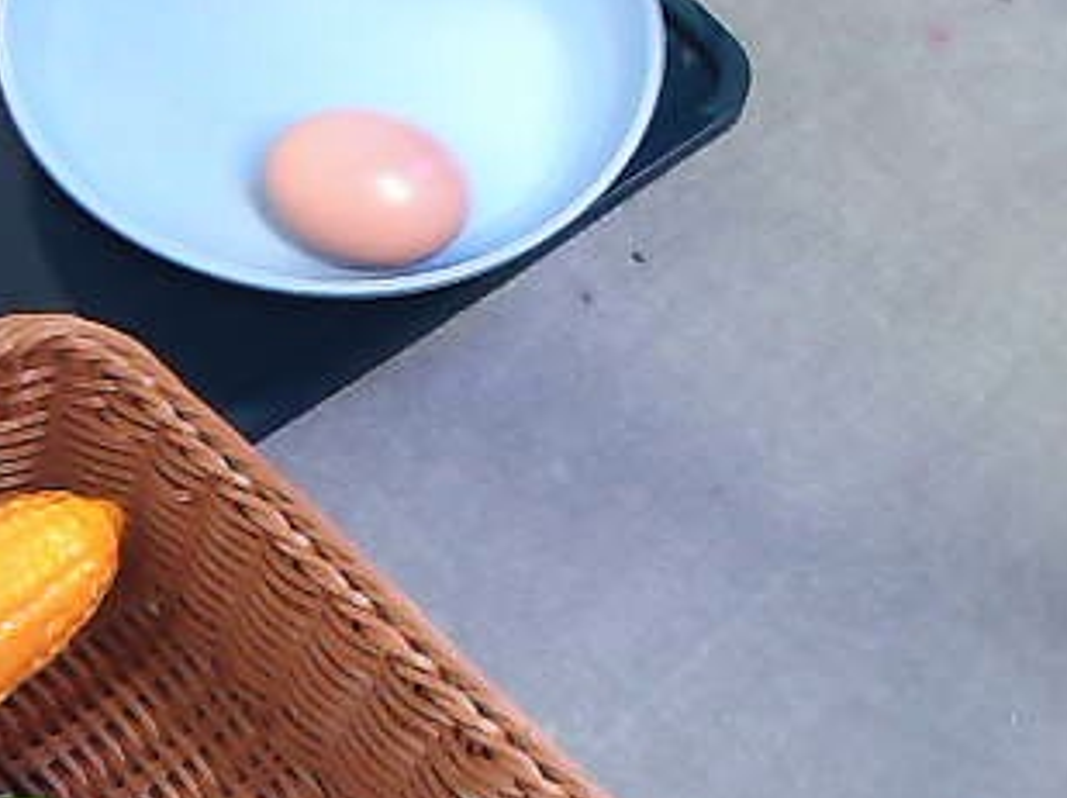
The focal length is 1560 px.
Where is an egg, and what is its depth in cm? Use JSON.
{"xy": [364, 184], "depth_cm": 47.2}
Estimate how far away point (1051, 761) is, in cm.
46.6
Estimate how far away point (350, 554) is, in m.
0.388
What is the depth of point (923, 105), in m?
0.575
